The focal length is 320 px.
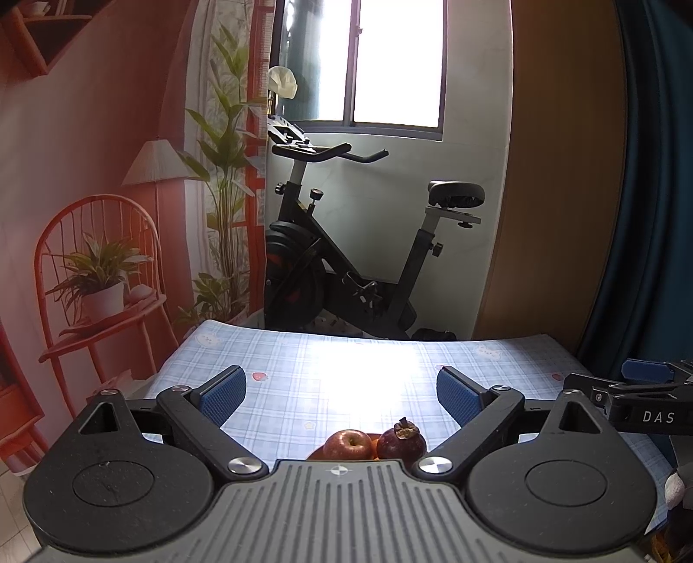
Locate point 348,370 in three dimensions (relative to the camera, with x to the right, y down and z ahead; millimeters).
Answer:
(14, 140, 589)

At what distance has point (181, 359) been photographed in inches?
22.48

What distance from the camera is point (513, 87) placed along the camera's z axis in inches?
22.17

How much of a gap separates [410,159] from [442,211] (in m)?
0.383

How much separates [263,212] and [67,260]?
78.6 centimetres

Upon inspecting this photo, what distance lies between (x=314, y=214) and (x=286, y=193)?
299 mm

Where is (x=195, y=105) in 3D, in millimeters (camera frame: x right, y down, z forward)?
(-441, -576, 790)

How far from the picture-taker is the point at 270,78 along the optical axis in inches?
54.68

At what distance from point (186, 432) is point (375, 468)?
4.8 centimetres

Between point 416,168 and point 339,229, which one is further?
point 339,229

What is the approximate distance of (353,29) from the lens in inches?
49.59

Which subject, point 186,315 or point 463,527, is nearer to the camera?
point 463,527

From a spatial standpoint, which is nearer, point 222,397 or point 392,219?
point 222,397

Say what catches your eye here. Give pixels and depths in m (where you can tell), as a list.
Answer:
- wooden panel [559,173]: 0.594 m
- orange plate [315,454]
- dark blue curtain [650,195]
- exercise bike [343,262]: 1.275 m
- red apple [350,444]: 0.359 m
- dark purple mangosteen [401,441]: 0.326 m

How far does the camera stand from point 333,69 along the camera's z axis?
4.607ft

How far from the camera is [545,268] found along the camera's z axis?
0.684m

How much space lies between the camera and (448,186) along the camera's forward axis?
0.905 meters

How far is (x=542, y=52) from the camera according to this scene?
490mm
